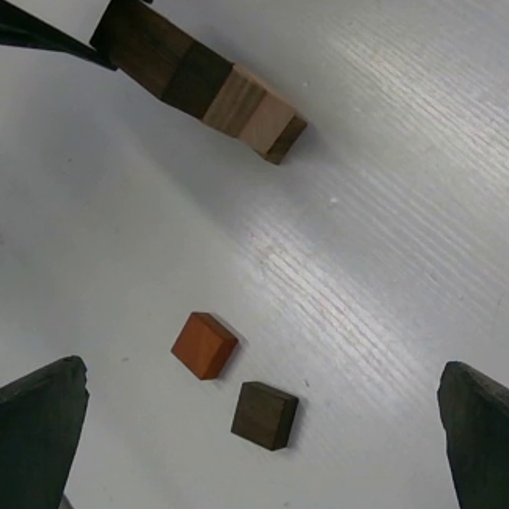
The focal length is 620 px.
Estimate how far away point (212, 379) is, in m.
0.371
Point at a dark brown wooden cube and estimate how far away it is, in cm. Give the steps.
Position in the image: (264, 410)
Opposite edges: (236, 409), (292, 423)
Apparent span = √((292 - 236)² + (423 - 409)²) = 58 px
Physical span ≈ 3.3 cm
Distance from the camera = focal length × physical span / apparent span = 620 × 3.3 / 58 = 35.3 cm
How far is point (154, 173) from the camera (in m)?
0.404
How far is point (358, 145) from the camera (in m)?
0.329
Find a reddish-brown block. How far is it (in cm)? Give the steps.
Position in the image: (205, 346)
Opposite edges: (181, 332), (227, 360)
Apparent span = √((227 - 181)² + (360 - 332)²) = 54 px
Physical span ≈ 3.2 cm
Distance from the camera = focal length × physical span / apparent span = 620 × 3.2 / 54 = 36.7 cm
